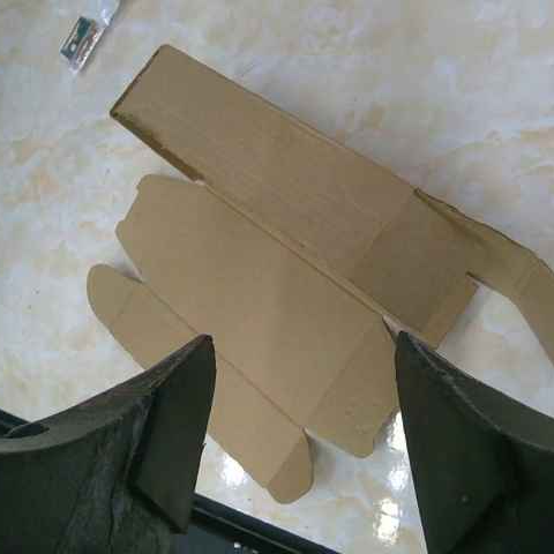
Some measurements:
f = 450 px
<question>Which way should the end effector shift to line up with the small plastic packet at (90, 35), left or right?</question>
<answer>Left.</answer>
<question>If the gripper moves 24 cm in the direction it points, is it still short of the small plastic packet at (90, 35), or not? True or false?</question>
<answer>True.</answer>
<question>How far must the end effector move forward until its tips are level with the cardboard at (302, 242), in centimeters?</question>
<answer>6.2 cm.</answer>
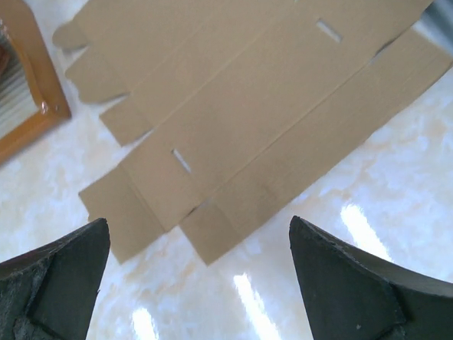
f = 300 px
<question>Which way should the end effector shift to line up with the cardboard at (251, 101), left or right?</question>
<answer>Right.</answer>
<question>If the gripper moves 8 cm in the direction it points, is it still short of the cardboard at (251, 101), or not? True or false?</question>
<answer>True.</answer>
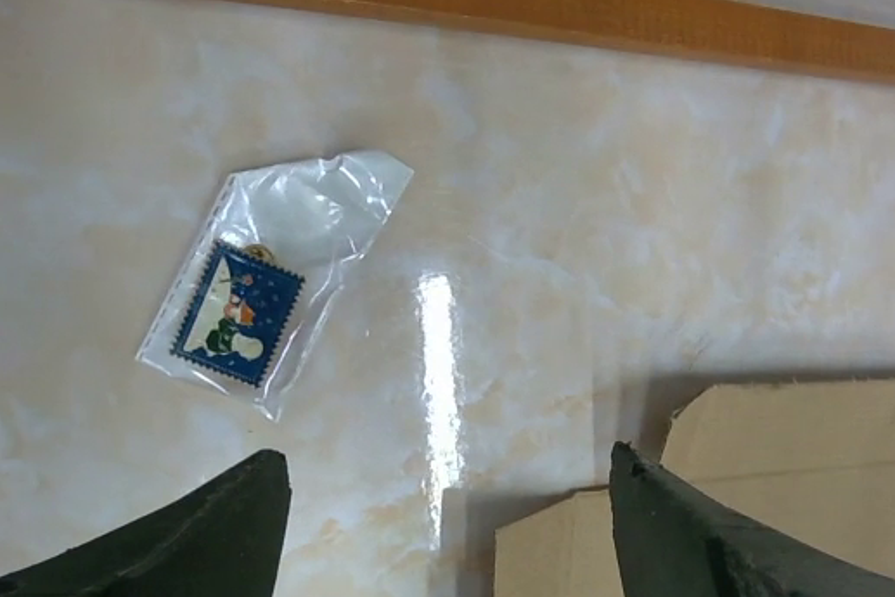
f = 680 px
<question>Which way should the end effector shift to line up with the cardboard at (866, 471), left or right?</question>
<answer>Right.</answer>
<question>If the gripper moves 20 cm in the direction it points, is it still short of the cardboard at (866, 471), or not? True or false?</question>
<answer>False.</answer>
